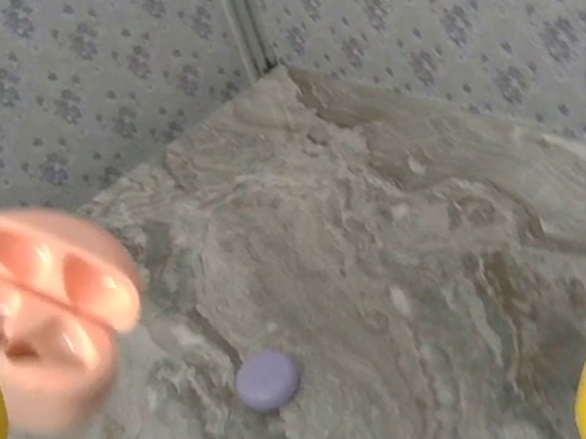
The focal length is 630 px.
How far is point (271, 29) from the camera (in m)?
0.952
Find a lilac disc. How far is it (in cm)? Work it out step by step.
Pixel: (269, 375)
Edge pixels: (235, 381), (298, 381)
Size in the image = 298 − 235 = 63 px
True size ≈ 5.0 cm
Distance = focal length × true size / size in the image = 630 × 5.0 / 63 = 50.0 cm
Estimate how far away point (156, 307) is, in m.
0.610
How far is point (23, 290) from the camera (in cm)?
14.5
